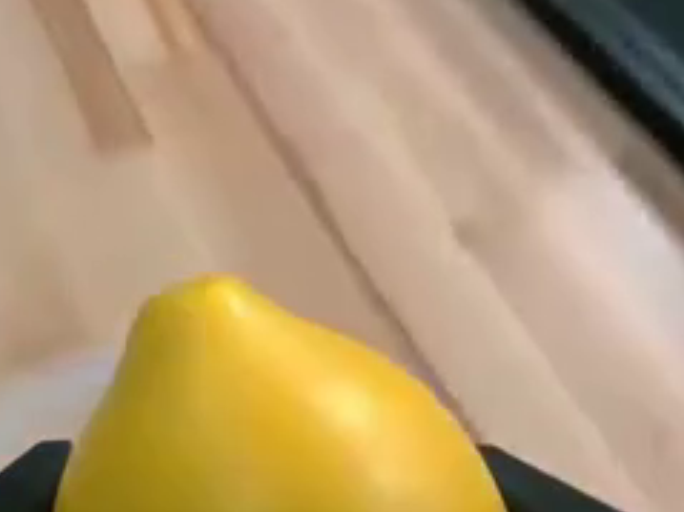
Input: Of the two, pixel (356, 35) and pixel (158, 150), which one is farther back?
A. pixel (158, 150)
B. pixel (356, 35)
Output: B. pixel (356, 35)
Input: Say the depth of pixel (633, 298).
A. 13.4 in
B. 23.6 in
C. 41.4 in
Output: A. 13.4 in
Input: Looking at this photo, what's the depth of pixel (153, 421)?
A. 3.1 in
B. 6.2 in
C. 12.5 in
D. 1.5 in
Output: A. 3.1 in
Input: I'd like to know which is nearer the camera: pixel (479, 195) or pixel (416, 461).
A. pixel (479, 195)
B. pixel (416, 461)
Output: B. pixel (416, 461)
Input: Find the distance between pixel (221, 7) and the camera.
A. 17.1 in
B. 10.9 in
C. 26.9 in
Output: A. 17.1 in
Input: What's the spatial distance between pixel (221, 7) and pixel (479, 195)?
A. 6.1 in
B. 3.0 in
Output: A. 6.1 in
